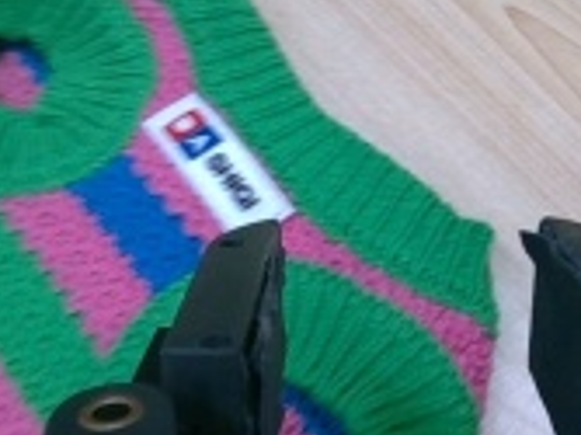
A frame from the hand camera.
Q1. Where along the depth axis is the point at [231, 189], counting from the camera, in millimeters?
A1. 164

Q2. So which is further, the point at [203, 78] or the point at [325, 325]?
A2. point at [203, 78]

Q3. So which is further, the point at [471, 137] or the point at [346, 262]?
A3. point at [471, 137]

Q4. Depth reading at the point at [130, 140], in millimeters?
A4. 173

